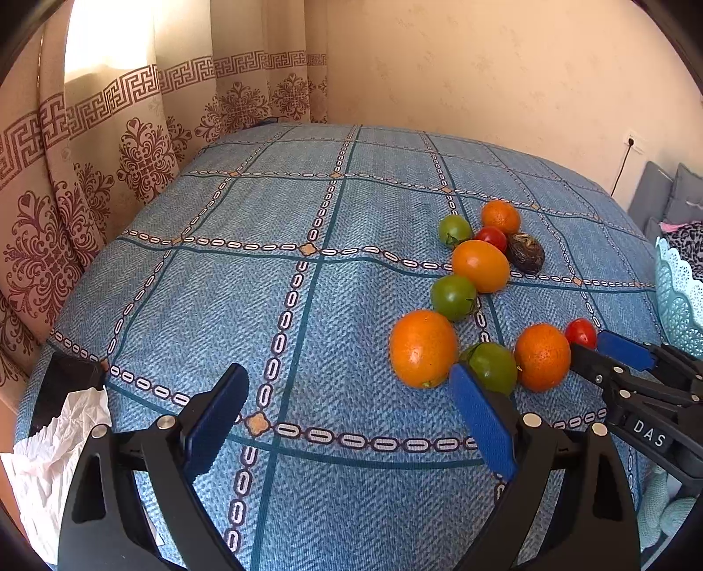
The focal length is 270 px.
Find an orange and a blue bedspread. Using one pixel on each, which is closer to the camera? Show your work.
Orange: at (423, 345), depth ≈ 12.4 cm
Blue bedspread: at (281, 258), depth ≈ 19.4 cm
Comparison: 12.4 < 19.4
Closer: orange
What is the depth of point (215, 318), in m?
0.158
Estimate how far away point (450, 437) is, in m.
0.117
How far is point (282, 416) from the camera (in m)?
0.122
